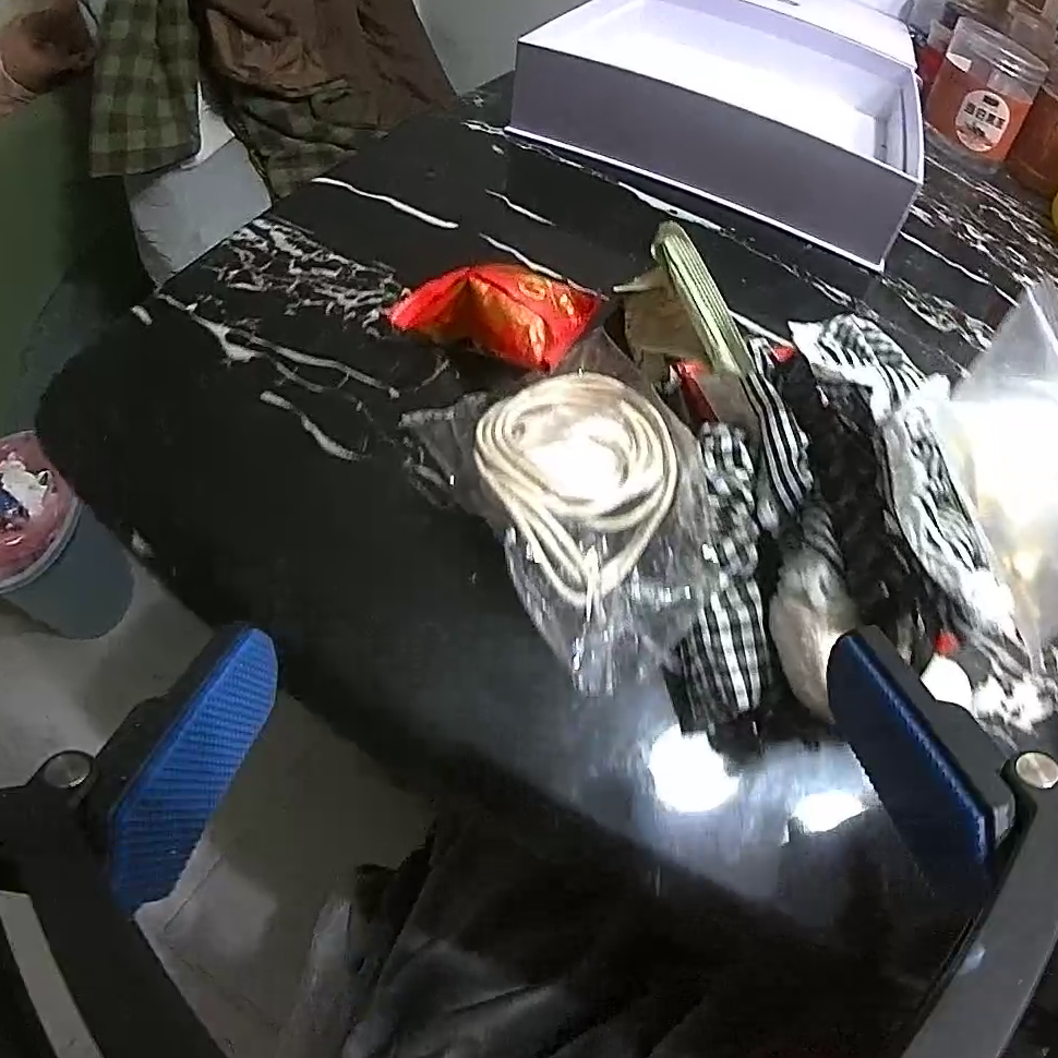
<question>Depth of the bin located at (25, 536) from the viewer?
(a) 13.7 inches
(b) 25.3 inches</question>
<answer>b</answer>
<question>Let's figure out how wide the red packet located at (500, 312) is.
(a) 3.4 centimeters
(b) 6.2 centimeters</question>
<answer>a</answer>
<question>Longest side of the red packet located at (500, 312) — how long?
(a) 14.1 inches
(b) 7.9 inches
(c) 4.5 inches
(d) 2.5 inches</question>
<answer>d</answer>
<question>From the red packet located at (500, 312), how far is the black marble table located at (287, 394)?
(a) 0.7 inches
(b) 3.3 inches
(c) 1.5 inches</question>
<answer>b</answer>
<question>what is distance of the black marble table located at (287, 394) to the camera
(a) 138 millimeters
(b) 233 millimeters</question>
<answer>b</answer>
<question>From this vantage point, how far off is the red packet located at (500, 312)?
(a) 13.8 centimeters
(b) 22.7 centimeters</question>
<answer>b</answer>
